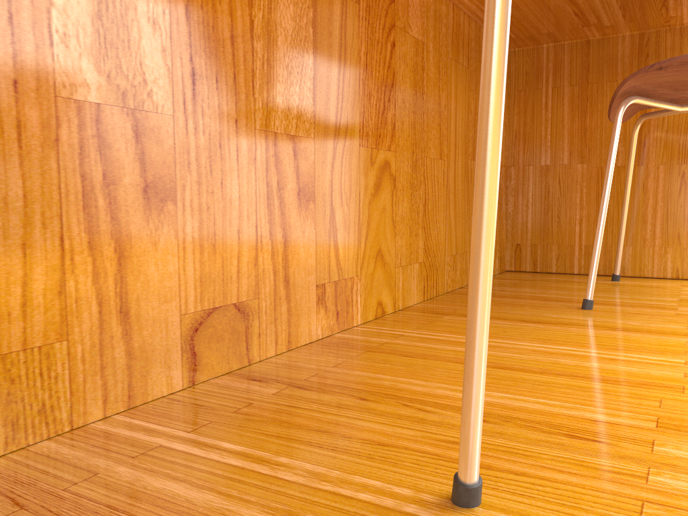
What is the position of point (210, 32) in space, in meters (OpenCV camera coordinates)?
(-0.13, -0.22, 0.58)

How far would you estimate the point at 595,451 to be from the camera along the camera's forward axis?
420 millimetres

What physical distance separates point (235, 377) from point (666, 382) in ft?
1.39

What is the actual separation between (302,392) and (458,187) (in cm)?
75

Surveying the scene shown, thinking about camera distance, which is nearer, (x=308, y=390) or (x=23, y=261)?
(x=23, y=261)

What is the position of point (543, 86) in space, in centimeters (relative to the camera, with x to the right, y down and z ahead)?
(49, -42, 145)

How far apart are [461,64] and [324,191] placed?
1.91 ft

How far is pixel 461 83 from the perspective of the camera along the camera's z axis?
1.20m

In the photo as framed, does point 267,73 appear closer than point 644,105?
Yes

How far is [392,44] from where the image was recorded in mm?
925

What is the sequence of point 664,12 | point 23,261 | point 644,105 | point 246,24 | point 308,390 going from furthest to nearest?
1. point 664,12
2. point 644,105
3. point 246,24
4. point 308,390
5. point 23,261

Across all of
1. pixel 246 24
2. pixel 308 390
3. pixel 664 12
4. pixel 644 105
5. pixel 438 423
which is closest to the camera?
pixel 438 423

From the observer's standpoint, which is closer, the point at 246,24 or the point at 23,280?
the point at 23,280

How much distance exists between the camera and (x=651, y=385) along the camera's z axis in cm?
57

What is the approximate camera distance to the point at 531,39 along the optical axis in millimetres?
1404

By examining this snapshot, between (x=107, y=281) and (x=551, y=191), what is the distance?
121 centimetres

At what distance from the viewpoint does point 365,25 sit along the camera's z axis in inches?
33.4

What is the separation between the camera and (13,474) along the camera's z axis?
1.29ft

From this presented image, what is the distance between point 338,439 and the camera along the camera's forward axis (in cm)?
45

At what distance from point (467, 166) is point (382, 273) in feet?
1.43

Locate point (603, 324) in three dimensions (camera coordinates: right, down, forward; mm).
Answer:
(374, 95, 859)

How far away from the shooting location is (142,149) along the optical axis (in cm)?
52

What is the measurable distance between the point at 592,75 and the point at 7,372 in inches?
54.0
